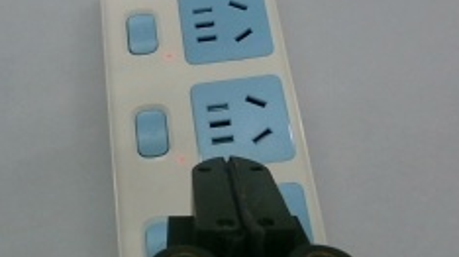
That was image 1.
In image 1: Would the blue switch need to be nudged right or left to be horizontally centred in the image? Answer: Right
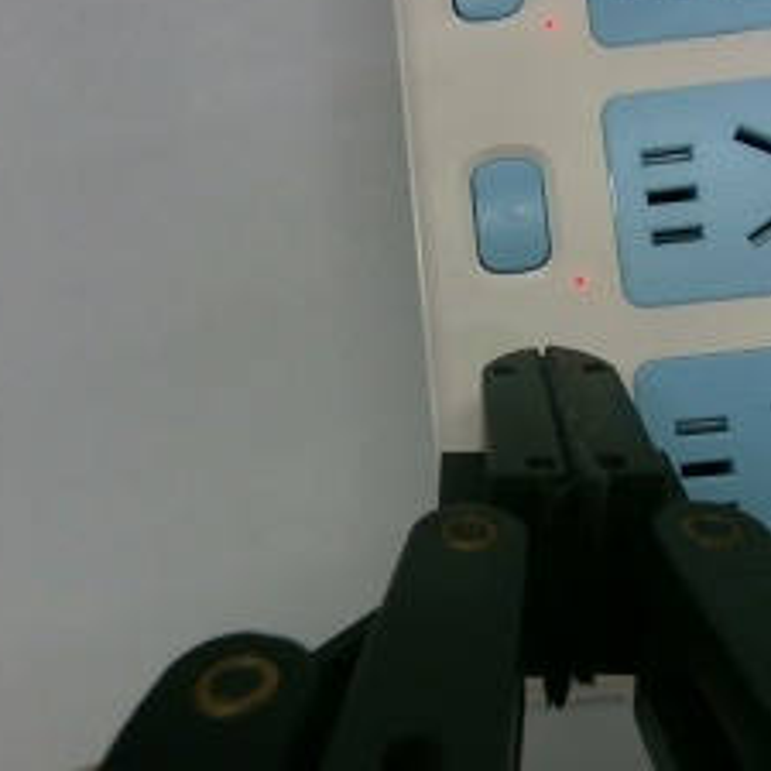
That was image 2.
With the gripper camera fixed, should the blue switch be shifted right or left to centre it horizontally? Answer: Left
